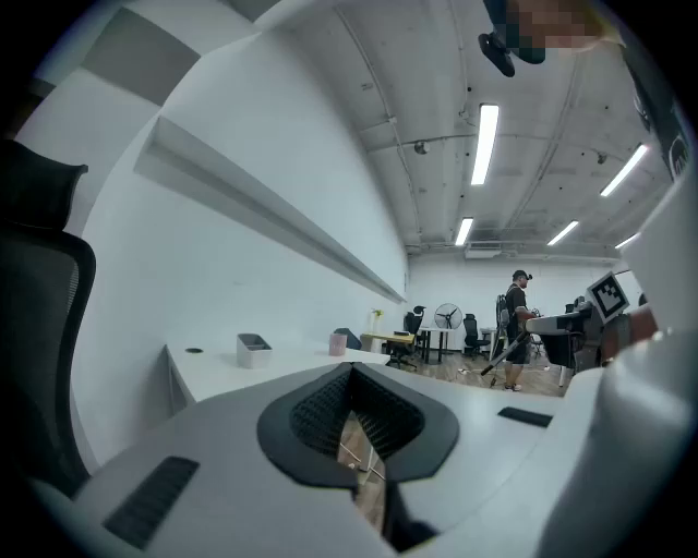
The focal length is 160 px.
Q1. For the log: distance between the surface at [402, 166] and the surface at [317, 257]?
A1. ~2.31 m

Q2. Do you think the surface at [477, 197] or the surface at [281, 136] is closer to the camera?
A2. the surface at [281, 136]

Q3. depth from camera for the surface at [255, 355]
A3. ~0.47 m

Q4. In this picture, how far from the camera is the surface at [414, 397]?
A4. ~0.06 m

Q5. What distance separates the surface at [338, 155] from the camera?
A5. ~1.32 m

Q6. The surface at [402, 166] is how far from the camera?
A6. ~2.36 m

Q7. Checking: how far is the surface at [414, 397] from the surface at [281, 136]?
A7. ~1.17 m

